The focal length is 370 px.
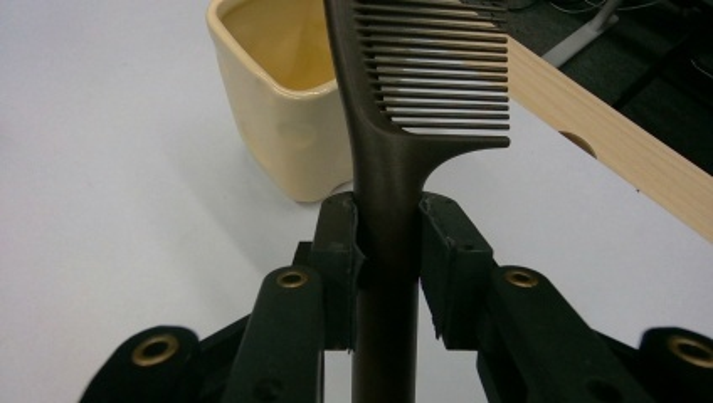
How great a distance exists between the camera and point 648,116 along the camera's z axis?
1.187 metres

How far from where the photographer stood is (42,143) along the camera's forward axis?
25.5 cm

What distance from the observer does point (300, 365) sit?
0.050 metres

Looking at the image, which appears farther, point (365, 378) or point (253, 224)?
point (253, 224)

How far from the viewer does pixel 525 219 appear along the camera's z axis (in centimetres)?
26.2

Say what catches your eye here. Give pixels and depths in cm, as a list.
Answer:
- dark comb (404, 101): 7.8 cm

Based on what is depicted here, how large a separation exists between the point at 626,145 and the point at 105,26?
0.473m

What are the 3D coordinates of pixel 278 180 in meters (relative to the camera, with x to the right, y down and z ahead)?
(-0.050, -0.013, 0.236)

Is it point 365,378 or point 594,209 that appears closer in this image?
point 365,378

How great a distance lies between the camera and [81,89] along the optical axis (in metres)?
0.279

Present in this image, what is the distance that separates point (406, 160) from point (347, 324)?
0.036m

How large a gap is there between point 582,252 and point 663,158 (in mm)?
159

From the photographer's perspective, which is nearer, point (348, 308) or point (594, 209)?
point (348, 308)

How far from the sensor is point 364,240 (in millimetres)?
87

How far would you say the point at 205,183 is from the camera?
0.829 feet

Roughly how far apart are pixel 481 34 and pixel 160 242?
0.734 feet

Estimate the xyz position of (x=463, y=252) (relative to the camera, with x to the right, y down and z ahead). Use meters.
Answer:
(0.020, 0.010, 0.069)

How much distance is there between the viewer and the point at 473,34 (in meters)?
0.079
